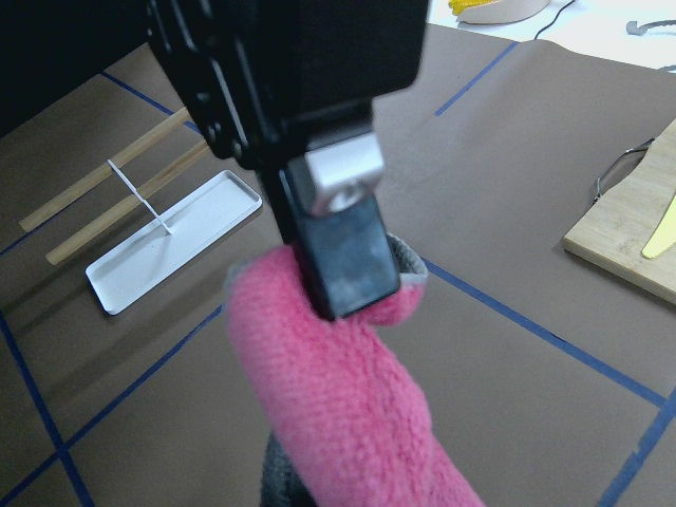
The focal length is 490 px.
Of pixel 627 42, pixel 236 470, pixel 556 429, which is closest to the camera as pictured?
pixel 556 429

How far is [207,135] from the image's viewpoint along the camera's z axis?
18.9 centimetres

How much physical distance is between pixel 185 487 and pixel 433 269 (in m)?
0.316

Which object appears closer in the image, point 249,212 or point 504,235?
point 504,235

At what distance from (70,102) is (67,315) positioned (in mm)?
621

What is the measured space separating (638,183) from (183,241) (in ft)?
1.768

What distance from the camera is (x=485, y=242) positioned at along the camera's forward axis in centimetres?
51.8

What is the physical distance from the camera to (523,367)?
0.424 m

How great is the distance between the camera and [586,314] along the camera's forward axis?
43.8 centimetres

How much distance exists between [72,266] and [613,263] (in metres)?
0.672

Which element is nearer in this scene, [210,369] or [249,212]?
[210,369]

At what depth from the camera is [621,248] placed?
1.483ft

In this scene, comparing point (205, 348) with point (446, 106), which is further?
point (446, 106)

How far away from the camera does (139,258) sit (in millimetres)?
658

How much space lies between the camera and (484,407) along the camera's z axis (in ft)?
1.352

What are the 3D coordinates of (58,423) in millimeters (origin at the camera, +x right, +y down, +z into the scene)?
(-303, 185, 525)

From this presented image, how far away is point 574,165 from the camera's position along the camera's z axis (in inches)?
21.67

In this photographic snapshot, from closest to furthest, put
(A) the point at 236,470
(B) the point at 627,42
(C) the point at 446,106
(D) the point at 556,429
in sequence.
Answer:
(D) the point at 556,429 < (A) the point at 236,470 < (C) the point at 446,106 < (B) the point at 627,42

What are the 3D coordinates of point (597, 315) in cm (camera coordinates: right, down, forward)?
(23.0, 5.6, 43.4)

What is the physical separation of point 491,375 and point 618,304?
0.131m

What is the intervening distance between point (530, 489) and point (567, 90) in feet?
1.625

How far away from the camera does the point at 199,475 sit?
17.48 inches

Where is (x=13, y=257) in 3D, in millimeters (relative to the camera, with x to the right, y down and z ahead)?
(-498, 8, 744)
